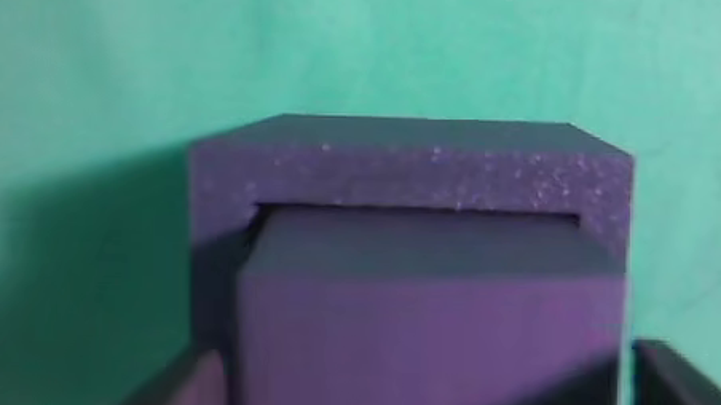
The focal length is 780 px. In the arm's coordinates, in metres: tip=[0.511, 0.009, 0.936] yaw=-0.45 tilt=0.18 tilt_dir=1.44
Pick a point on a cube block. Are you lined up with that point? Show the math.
Cube block: pixel (428, 342)
Where the gripper would land: (423, 331)
Gap right in the picture ≈ 0.001 m
Gap up in the picture ≈ 0.007 m
Picture right, in the arm's axes = (cos(yaw), sin(yaw)) = (cos(-0.45), sin(-0.45)) = (0.900, -0.435)
Picture up, in the arm's axes = (-sin(yaw), cos(yaw)) = (0.435, 0.900)
Move = gap right * picture right + gap up * picture up = 0.001 * (0.900, -0.435) + 0.007 * (0.435, 0.900) = (0.004, 0.006) m
Goal = tip + move = (0.511, 0.009) + (0.004, 0.006) = (0.515, 0.015) m
Distance to move = sqrt(0.004^2 + 0.006^2) = 0.007 m
Lined up (within 0.02 m)? 0.007 < 0.02, so yes
